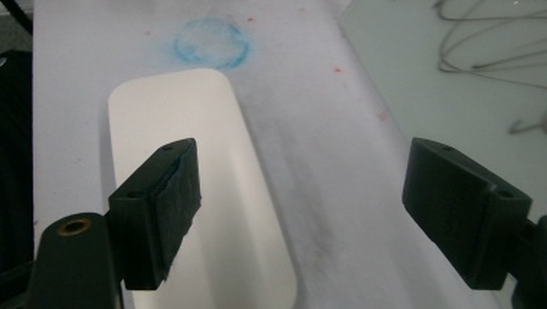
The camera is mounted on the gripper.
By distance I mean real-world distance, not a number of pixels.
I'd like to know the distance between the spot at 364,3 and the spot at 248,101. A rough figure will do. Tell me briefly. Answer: roughly 105 mm
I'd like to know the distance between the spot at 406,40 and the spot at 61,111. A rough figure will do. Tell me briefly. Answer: roughly 201 mm
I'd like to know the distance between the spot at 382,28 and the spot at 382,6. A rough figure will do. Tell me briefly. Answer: roughly 14 mm
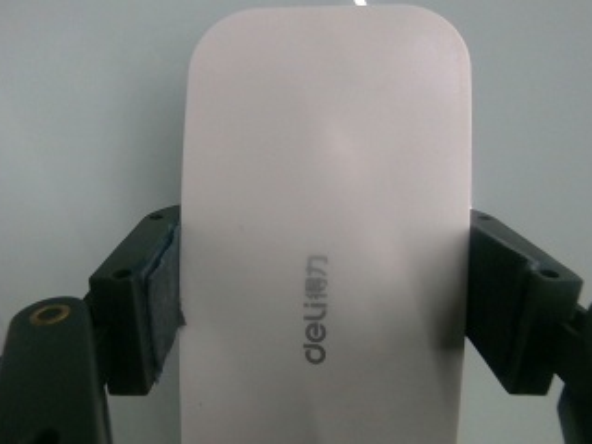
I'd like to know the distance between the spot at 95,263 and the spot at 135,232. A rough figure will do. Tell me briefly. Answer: roughly 45 mm
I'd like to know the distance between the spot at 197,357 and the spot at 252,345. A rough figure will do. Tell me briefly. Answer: roughly 13 mm
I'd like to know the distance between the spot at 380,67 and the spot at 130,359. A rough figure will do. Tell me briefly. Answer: roughly 75 mm
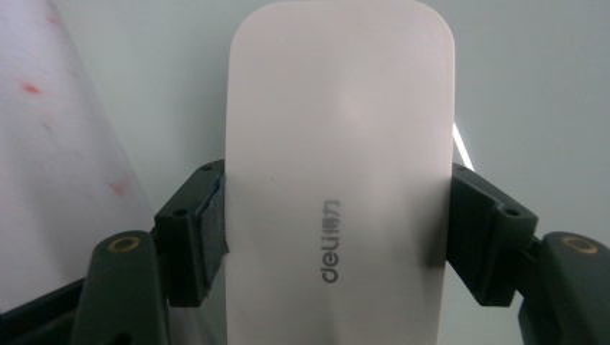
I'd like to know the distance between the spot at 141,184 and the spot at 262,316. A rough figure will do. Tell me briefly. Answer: roughly 73 mm
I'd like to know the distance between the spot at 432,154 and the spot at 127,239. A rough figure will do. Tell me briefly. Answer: roughly 77 mm
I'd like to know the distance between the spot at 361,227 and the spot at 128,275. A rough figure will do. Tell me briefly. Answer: roughly 56 mm
